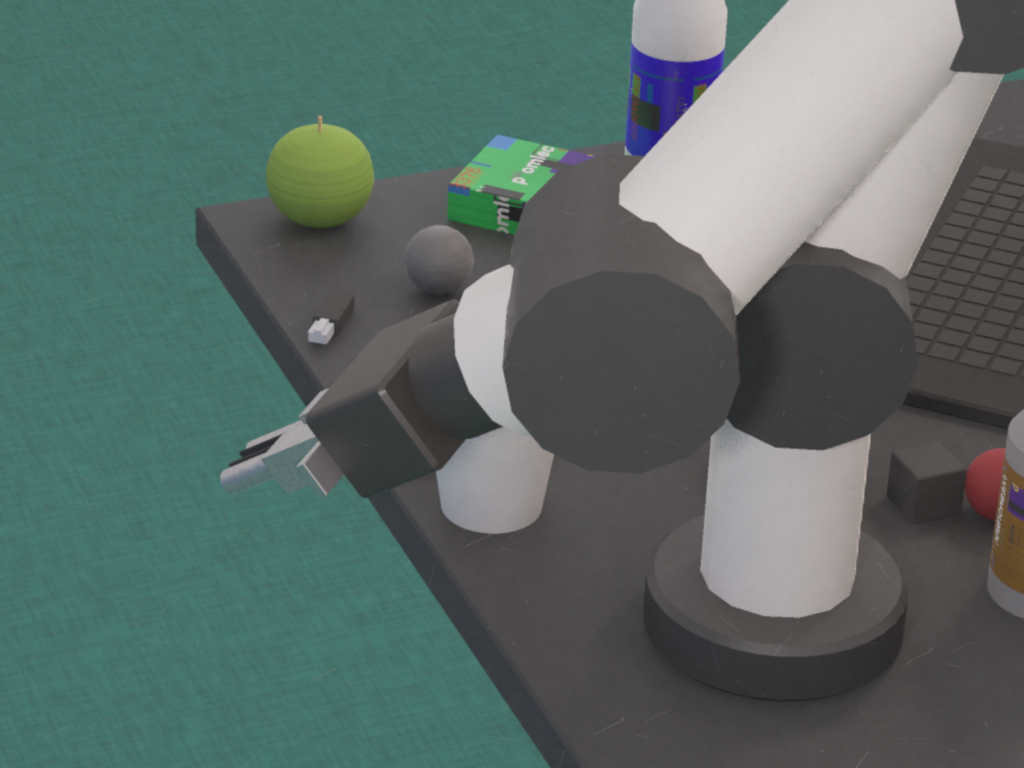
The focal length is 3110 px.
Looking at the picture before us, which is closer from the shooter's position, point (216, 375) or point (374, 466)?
point (374, 466)

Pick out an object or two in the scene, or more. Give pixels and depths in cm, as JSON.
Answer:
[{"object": "plug", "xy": [331, 316], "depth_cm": 188.6}]

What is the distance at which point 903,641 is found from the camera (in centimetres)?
163.6

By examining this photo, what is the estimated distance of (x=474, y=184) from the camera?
2011 mm

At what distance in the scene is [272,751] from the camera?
2973mm

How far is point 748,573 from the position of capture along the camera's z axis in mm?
1583

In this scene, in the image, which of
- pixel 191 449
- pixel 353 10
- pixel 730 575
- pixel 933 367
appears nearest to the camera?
pixel 730 575

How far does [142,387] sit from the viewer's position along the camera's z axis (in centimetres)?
354.3

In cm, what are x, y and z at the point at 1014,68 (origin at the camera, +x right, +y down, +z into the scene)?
(22.8, -14.3, 141.0)

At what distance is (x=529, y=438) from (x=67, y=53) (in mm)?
2747

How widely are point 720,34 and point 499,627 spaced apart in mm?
513

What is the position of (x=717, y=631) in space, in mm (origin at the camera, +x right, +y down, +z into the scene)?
(104, 126, 1577)

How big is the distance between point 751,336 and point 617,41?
2.95 meters

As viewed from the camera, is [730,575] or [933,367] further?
[933,367]

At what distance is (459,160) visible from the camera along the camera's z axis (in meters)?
4.06

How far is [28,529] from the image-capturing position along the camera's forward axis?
3.29m

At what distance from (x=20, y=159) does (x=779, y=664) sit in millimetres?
2606

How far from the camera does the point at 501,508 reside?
169.9 centimetres
